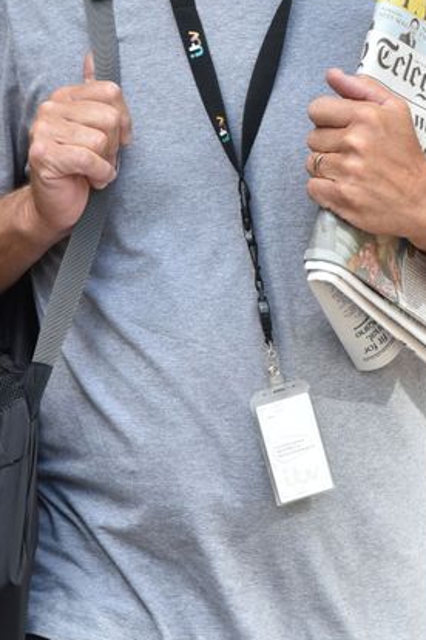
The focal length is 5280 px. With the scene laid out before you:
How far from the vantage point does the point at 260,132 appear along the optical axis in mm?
5496

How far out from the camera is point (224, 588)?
5.41 m

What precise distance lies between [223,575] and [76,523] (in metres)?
0.23

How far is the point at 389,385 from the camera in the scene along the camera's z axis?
5569 mm

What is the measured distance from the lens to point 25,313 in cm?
577

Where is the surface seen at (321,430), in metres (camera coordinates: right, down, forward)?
(0.11, 0.11, 5.48)

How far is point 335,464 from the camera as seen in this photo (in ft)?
18.0

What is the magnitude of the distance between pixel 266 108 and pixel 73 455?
42 cm

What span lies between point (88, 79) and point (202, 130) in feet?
0.46

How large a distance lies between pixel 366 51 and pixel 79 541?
25.0 inches

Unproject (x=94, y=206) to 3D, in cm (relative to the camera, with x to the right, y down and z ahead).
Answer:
(-12, -12, 549)

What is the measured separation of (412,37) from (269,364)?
38cm

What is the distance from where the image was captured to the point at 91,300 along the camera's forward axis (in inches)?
220

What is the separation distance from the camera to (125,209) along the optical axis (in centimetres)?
553

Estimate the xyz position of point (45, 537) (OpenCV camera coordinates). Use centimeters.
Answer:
(-18, 23, 563)

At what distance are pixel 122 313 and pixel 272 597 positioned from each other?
0.34 m

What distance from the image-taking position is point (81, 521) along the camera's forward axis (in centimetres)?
557

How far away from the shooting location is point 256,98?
5.50 metres
